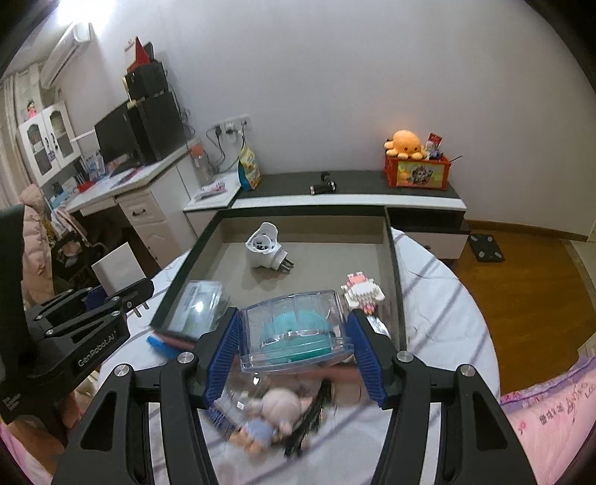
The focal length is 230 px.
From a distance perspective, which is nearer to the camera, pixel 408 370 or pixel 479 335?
pixel 408 370

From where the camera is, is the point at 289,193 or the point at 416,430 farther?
the point at 289,193

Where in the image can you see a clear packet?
(201, 305)

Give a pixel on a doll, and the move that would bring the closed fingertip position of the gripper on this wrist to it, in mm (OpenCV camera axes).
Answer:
[271,414], offset (-20, 107, 43)

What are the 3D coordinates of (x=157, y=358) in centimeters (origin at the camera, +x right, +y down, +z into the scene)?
(-18.7, 14.1, 25.2)

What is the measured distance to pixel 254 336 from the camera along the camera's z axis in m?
0.102

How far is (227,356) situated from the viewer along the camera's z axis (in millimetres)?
89

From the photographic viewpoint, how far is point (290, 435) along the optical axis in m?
0.171

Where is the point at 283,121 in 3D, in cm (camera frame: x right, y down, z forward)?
(-5.4, -73.4, 110.4)

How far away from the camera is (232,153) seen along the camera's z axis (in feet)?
4.173

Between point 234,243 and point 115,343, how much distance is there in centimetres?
30.6

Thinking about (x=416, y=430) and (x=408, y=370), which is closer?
(x=416, y=430)

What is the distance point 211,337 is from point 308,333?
0.042 meters

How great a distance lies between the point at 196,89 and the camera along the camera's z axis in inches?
39.07

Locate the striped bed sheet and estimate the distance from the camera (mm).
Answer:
(440, 298), 252 mm

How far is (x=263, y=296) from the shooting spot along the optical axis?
11.98 inches

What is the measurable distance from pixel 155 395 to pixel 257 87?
1.325 metres

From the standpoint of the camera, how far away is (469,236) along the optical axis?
3.982 ft

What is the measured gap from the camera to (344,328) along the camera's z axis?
0.102 meters

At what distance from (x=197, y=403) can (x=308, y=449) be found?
178 millimetres
